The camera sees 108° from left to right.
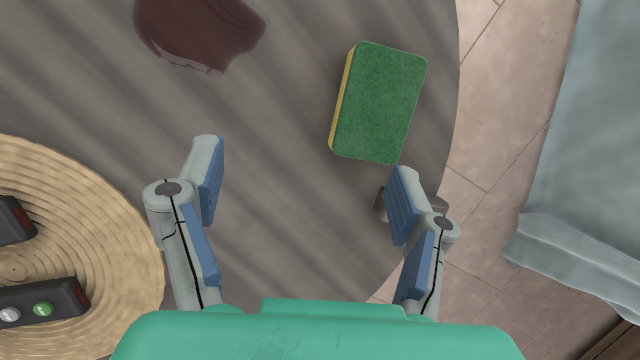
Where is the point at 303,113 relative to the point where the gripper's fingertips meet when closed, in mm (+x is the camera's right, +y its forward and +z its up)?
(-11, 103, 62)

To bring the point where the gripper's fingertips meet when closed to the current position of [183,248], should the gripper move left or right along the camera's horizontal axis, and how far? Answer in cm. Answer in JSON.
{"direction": "left", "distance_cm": 3.2}

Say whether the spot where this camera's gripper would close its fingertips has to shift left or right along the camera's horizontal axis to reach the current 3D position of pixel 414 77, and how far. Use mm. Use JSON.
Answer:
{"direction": "right", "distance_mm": 85}

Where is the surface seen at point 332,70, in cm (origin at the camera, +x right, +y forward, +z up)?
(1.2, 22.1, 10.2)

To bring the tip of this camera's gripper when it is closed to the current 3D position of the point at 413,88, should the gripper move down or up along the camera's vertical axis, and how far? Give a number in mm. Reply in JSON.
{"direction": "up", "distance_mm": 76}

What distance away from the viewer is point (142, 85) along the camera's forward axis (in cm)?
20.8

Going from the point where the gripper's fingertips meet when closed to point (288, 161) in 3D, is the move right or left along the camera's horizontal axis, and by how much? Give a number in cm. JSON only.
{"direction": "left", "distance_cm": 2.8}

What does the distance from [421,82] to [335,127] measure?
0.268 feet

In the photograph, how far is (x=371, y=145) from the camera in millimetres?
214

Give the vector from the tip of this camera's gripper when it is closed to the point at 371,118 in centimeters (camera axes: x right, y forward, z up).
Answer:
(5.0, 8.0, 5.1)

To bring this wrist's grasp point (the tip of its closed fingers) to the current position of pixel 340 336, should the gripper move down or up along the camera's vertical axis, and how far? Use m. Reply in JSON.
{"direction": "down", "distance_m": 0.029}

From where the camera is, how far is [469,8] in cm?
69.7

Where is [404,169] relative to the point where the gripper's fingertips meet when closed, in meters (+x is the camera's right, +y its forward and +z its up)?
(0.051, 0.001, 0.003)

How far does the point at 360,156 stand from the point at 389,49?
0.090 m

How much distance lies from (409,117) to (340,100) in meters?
0.063

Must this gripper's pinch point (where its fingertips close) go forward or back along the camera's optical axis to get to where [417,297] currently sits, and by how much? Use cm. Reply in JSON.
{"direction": "back", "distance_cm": 5.6}

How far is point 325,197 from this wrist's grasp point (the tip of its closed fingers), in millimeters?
136

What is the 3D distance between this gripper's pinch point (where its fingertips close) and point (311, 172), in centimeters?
12.3

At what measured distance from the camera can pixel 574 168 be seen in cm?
78.7

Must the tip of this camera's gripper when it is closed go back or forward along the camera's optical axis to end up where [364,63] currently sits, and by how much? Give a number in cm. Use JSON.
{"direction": "forward", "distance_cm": 6.5}
